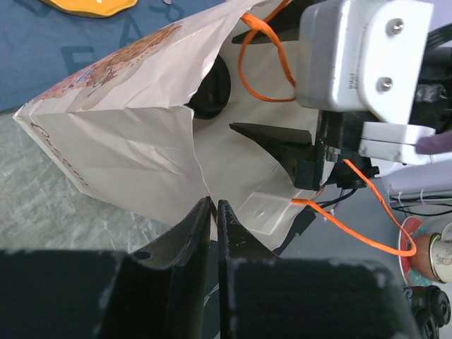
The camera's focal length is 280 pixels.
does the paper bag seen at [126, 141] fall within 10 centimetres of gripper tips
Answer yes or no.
Yes.
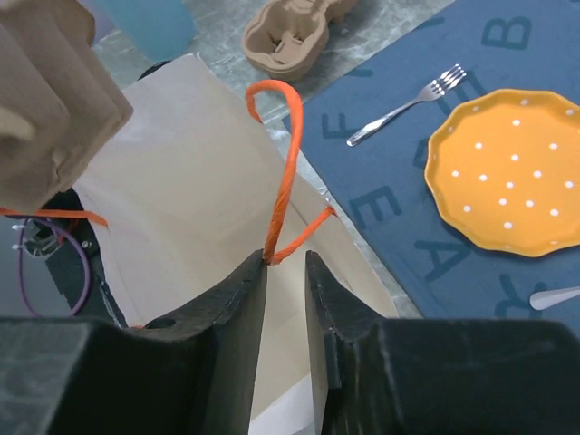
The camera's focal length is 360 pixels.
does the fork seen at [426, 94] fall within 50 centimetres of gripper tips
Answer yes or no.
Yes.
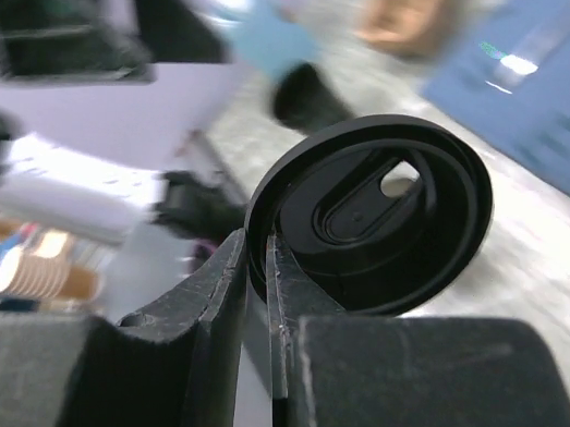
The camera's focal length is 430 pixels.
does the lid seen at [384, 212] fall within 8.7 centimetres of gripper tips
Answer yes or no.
Yes.
